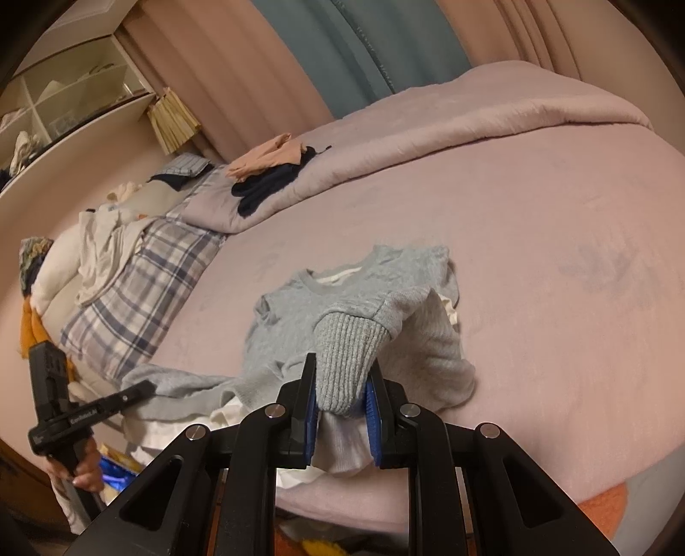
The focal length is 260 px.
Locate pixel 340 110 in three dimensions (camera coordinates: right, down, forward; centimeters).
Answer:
(-1.2, -100.8, 119.2)

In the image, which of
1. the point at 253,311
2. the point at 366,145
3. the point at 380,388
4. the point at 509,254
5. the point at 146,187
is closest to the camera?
the point at 380,388

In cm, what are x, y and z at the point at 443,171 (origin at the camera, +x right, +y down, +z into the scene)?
(22.2, -27.2, 51.1)

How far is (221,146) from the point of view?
4.599 feet

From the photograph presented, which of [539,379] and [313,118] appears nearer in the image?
[539,379]

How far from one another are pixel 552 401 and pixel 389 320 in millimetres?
191

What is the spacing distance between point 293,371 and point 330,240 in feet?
1.321

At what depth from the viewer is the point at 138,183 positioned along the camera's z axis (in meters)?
1.127

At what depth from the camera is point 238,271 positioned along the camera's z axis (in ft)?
2.337

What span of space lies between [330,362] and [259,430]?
1.57 inches

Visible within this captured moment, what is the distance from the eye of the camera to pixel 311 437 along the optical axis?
0.075 meters

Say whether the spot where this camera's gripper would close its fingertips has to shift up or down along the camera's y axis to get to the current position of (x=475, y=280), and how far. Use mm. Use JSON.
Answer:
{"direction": "up", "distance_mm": 54}

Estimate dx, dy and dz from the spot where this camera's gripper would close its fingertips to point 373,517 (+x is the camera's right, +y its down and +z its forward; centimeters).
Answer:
(2.7, 16.7, 4.7)

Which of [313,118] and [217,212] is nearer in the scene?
[217,212]

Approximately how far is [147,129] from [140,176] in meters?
0.430

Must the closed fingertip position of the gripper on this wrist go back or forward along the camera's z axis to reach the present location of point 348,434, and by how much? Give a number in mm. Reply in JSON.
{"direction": "back", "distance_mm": 27}

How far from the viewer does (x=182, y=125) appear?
45.30 inches

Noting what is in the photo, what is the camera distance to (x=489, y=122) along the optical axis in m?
0.476

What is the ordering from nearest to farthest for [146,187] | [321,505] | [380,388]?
[380,388]
[321,505]
[146,187]

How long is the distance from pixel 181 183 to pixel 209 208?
1.465 ft

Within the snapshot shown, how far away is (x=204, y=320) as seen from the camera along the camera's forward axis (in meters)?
0.629

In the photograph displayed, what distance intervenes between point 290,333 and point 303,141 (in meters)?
1.121

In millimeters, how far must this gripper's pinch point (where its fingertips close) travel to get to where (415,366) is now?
47

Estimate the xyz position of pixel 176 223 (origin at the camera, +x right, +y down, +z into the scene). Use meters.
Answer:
(-0.694, -0.297, 0.917)

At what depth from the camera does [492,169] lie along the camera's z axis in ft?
1.400

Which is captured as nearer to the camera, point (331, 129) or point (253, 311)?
point (253, 311)

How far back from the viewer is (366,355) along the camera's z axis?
0.337 ft
